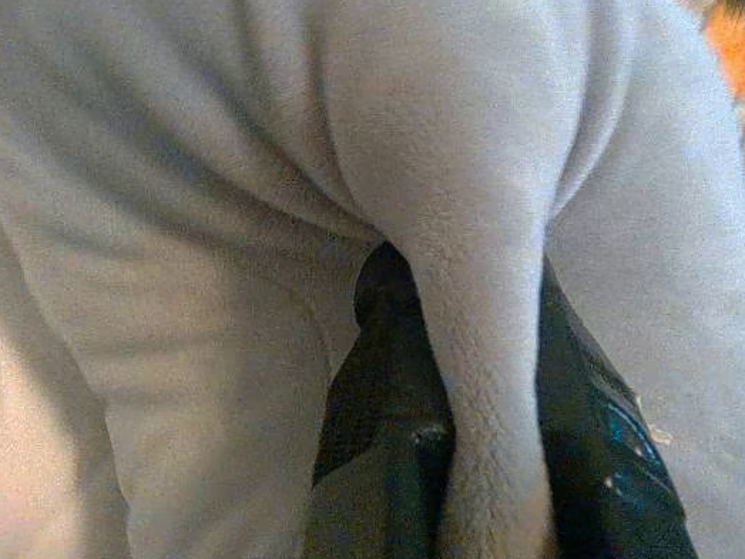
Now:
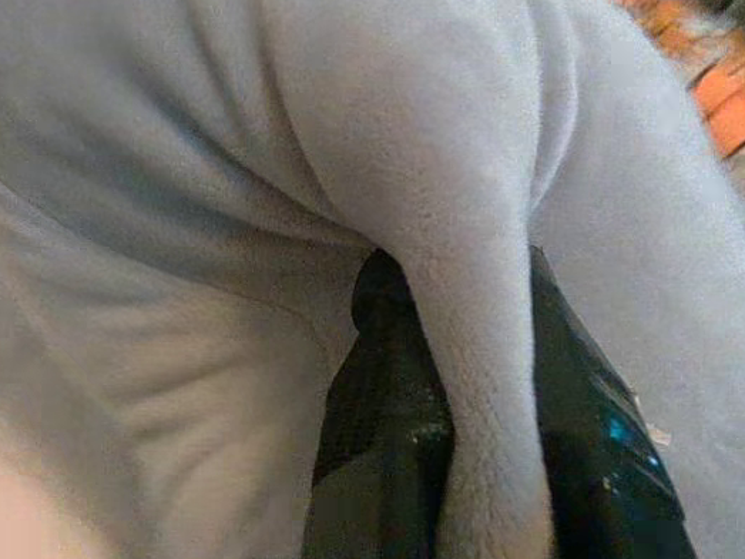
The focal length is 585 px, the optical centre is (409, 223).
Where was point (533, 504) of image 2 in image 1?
moved
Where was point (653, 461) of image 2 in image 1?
on the gripper
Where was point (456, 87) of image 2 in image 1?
moved
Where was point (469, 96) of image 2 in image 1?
moved
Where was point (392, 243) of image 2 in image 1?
moved
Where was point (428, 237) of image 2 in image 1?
moved
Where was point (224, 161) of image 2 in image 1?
moved
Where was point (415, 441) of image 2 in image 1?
on the gripper
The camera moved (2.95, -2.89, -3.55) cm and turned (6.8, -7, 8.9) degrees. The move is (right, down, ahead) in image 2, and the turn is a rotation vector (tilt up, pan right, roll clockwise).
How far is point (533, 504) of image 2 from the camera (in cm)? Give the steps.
In image 1: it moved, so can't triangulate
Depth by eye ≈ 5.6 cm
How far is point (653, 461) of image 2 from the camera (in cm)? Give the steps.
In image 1: it moves with the camera, so can't triangulate
Depth by eye ≈ 6.0 cm
